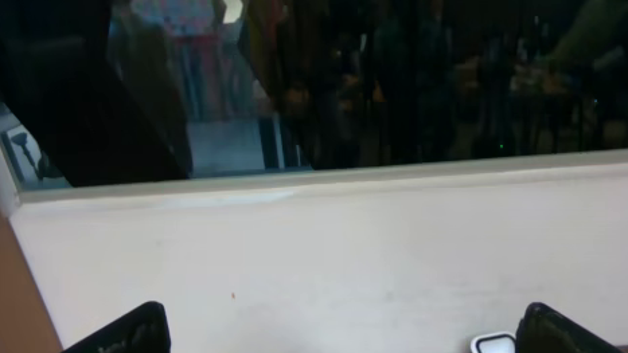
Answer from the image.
Prompt: Camera distance of the spot at (164, 228)?
Response: Estimated at 74.9 centimetres.

Prompt: Camera distance of the spot at (394, 314)?
Response: Estimated at 78.5 centimetres.

Prompt: Camera distance of the spot at (577, 99)?
Response: Estimated at 67.0 centimetres.

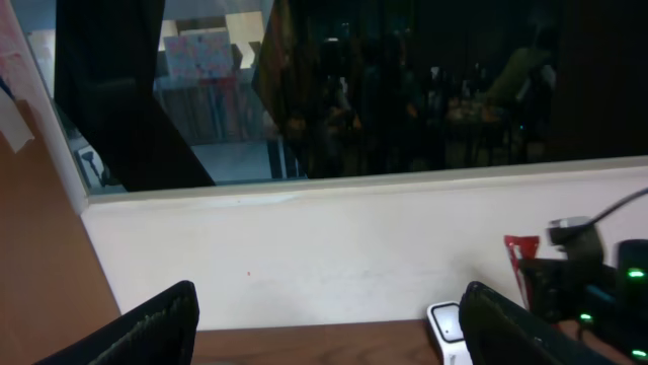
Prompt: Camera distance of the spot at (291, 281)?
Response: Estimated at 78.9 centimetres.

Prompt: Camera distance of the spot at (241, 315)?
Response: Estimated at 83.2 centimetres.

Prompt: Camera distance of the spot at (533, 70)?
Response: Estimated at 64.9 centimetres.

